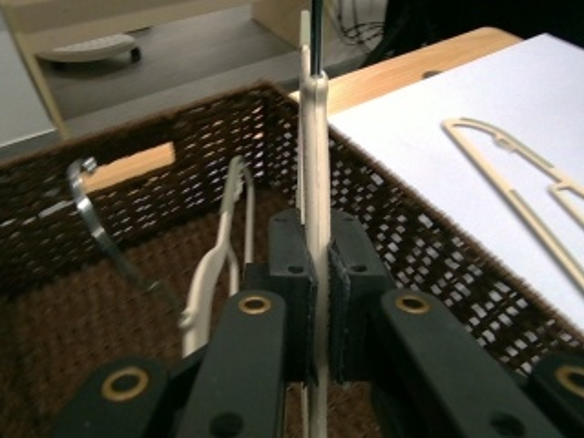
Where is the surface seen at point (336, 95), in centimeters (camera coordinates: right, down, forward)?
(6.4, -18.0, 58.2)

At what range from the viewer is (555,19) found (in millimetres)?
1128

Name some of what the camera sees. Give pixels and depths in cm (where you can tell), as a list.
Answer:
- metal hook (97, 227): 31.7 cm
- held hanger (316, 165)

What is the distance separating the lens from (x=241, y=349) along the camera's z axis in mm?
61

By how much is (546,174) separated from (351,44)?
5.384 ft

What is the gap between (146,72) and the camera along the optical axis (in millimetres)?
1716

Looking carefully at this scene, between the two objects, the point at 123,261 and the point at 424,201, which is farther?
the point at 123,261

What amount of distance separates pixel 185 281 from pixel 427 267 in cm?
19.2

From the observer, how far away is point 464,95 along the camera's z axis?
0.56 meters

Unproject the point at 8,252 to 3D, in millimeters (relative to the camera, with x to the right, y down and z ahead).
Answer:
(-213, 25, 283)

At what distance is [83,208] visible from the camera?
0.980 ft

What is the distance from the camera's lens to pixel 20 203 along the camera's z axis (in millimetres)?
268

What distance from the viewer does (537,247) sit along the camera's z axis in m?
0.39

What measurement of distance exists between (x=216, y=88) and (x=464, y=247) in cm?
160.0

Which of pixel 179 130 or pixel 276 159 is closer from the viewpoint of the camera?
pixel 179 130

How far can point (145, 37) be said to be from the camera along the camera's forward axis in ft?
6.32

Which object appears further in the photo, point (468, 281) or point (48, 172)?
point (48, 172)

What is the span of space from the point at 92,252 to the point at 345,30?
190.0cm
